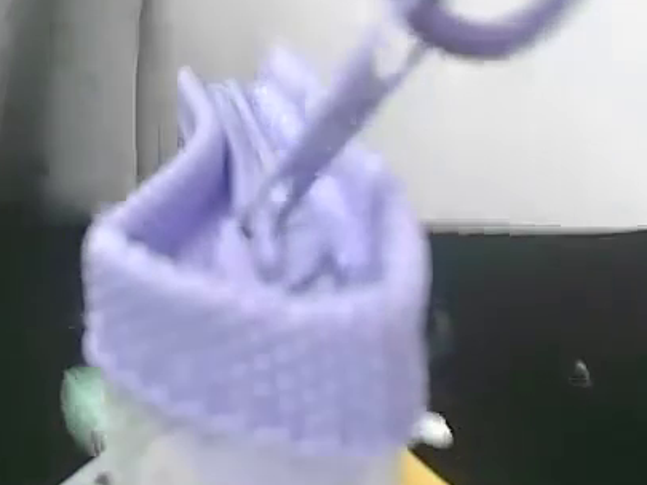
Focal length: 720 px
The range from the camera to point x=56, y=283 is 37.5 centimetres.
Point x=326, y=7 and point x=571, y=300 differ in depth, and the closer of them is point x=571, y=300.
Measured from the camera, the farther of point x=310, y=50 and point x=494, y=181 is point x=310, y=50.
